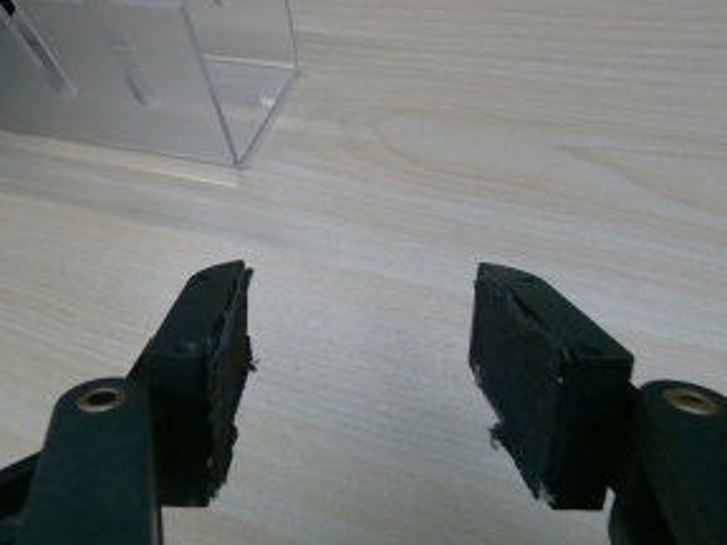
Locate the stand with one point. Answer 'absent' if you can't see it. Answer: [145, 69]
Tell me how far into the scene the spot at [443, 152] sits, measured from the camera. In millimetres, please. Roughly is fine. Say it as you would aloud. Answer: two hundred eight millimetres
